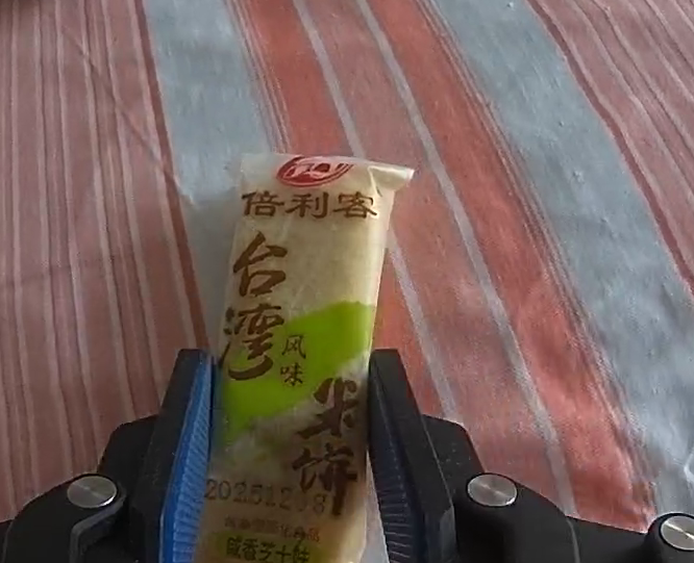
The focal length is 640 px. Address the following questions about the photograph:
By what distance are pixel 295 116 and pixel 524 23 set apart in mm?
70

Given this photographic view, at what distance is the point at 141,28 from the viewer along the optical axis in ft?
0.58

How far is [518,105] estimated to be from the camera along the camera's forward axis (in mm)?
154

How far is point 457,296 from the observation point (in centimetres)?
13.9

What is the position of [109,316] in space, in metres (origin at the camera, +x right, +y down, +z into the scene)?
(-0.055, 0.009, 0.144)

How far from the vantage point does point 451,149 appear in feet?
0.50

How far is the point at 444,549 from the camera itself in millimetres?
75

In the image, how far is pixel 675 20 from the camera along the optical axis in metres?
0.16

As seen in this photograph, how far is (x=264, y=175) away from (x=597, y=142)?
0.275 feet

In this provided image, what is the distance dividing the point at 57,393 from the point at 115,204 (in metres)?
0.05

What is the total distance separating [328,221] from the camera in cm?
11.6

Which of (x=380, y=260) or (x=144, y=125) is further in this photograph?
(x=144, y=125)

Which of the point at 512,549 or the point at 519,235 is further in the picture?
the point at 519,235

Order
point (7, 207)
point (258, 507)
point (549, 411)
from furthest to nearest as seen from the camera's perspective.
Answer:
point (7, 207) → point (549, 411) → point (258, 507)

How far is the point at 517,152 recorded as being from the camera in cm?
15.0

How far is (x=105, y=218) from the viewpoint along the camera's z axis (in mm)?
153

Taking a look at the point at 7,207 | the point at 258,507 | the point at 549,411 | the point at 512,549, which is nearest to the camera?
the point at 512,549

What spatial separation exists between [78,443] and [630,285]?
0.422 feet

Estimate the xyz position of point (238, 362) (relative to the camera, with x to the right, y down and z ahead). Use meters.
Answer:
(-0.019, 0.014, 0.109)

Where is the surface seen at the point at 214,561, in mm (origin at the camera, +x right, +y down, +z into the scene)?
(-21, 47, 99)

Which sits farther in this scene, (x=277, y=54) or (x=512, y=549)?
(x=277, y=54)

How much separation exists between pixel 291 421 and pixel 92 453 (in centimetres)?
5.6

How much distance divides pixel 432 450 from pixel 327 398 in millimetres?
23
